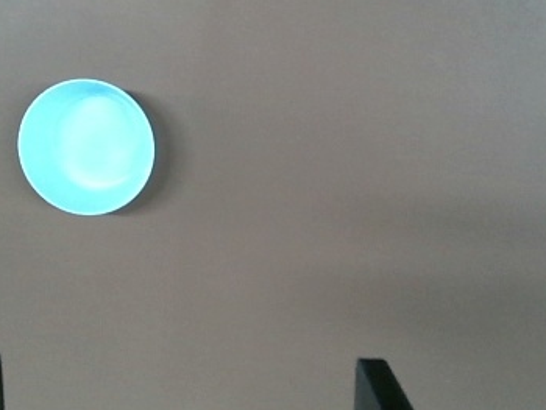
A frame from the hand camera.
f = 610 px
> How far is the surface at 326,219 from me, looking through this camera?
57.4 cm
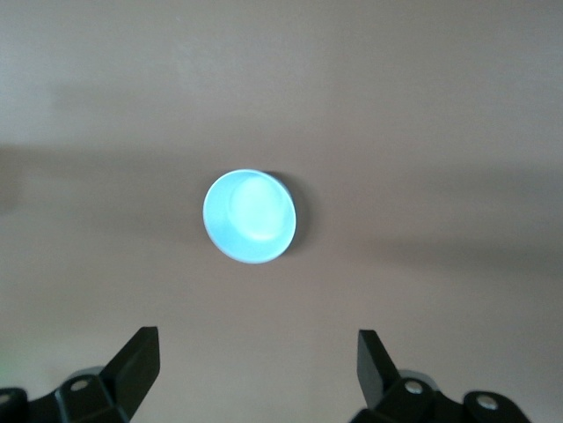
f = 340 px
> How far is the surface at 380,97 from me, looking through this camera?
38.8 cm
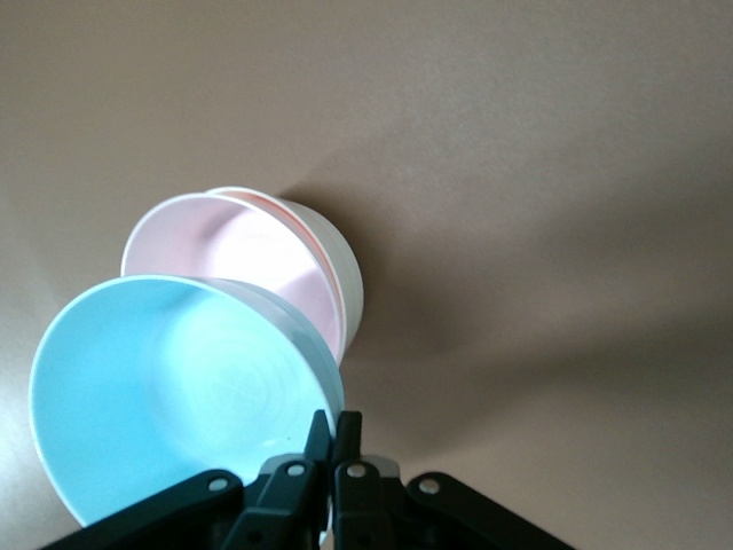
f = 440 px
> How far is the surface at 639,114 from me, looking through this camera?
18.1 cm
